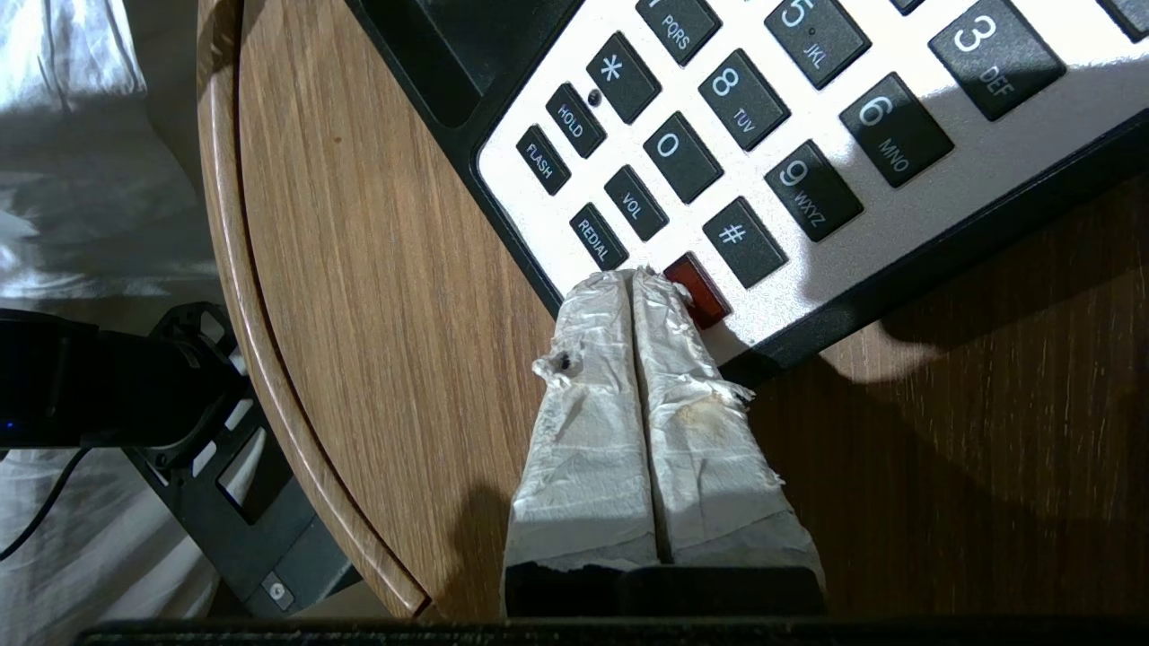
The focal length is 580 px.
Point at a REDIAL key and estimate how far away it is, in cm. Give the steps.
Position in the image: (597, 238)
Endpoints: (580, 212), (618, 267)
Apparent span = √((618 − 580)² + (267 − 212)²) = 67 px
Actual span ≈ 1.5 cm
Depth = focal length × actual span / apparent span = 580 × 1.5 / 67 = 13.0 cm
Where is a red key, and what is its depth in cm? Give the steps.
Position in the image: (697, 288)
Endpoints: (676, 260), (718, 322)
Apparent span = √((718 − 676)² + (322 − 260)²) = 75 px
Actual span ≈ 1.5 cm
Depth = focal length × actual span / apparent span = 580 × 1.5 / 75 = 11.6 cm
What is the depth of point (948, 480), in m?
0.132
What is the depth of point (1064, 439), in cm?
12.0
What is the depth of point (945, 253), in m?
0.089
